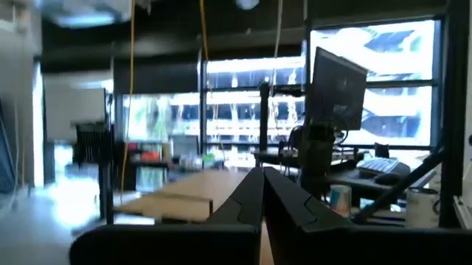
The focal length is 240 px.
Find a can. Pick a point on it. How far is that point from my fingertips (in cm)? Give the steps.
Where the fingertips would meet: at (260, 176), depth ≈ 11.0 cm
Can: at (341, 191), depth ≈ 60.7 cm
Ahead = object depth − fingertip depth = 60.7 − 11.0 = 49.7 cm
Right of the fingertips ≈ 25.4 cm
Down from the fingertips ≈ 12.6 cm
Total distance = √(ahead² + right² + down²) = √(49.7² + 25.4² + 12.6²) = 57.2 cm
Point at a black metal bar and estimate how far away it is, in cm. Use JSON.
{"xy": [456, 23], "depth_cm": 59.5}
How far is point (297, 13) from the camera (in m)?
3.063
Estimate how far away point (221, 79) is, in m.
3.343
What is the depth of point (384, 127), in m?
3.034
